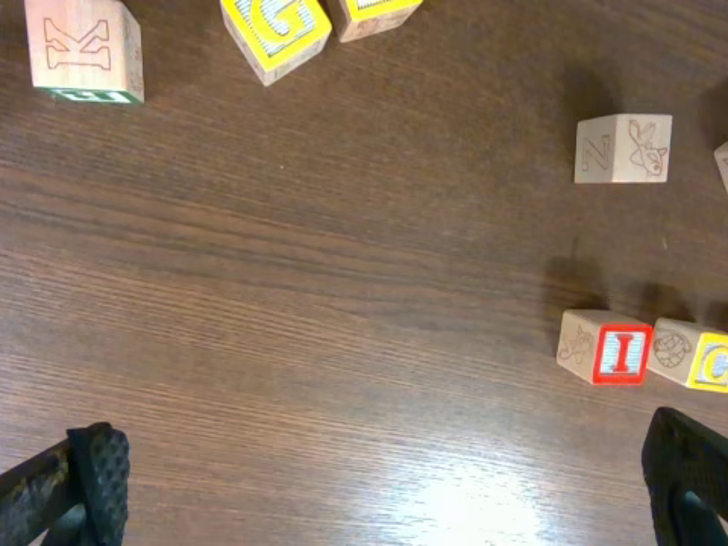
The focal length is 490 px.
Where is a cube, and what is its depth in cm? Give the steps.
Pixel: (621, 141)
Endpoints: (623, 114), (623, 182)
Size in pixels = 182 - 114 = 68 px
Physical size ≈ 3.0 cm
Depth = focal length * physical size / size in pixels = 490 * 3.0 / 68 = 21.6 cm
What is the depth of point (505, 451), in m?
0.27
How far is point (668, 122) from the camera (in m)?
0.22
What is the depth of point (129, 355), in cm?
21.8
